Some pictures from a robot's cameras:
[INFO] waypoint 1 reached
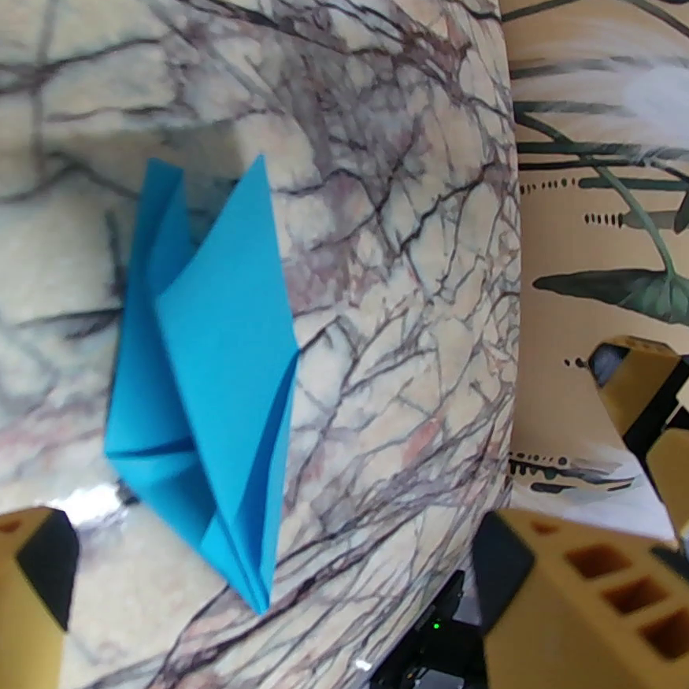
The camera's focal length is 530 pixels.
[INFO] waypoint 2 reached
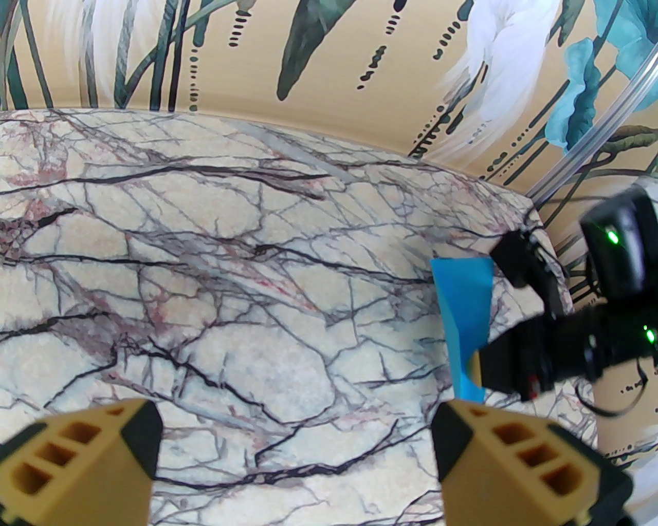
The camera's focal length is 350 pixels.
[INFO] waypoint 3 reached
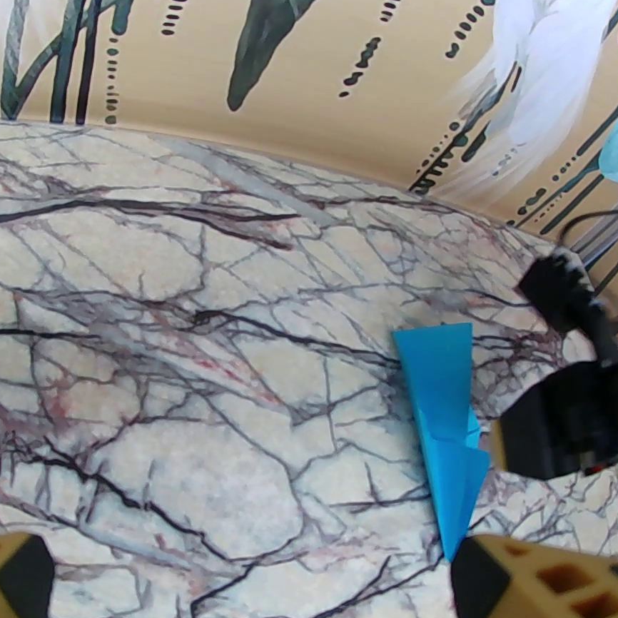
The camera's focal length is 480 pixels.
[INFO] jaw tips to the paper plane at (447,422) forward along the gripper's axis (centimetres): 21
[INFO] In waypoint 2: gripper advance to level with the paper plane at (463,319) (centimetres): 16
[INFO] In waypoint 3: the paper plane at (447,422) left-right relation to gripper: right
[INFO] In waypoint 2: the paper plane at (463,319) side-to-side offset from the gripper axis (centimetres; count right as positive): +16
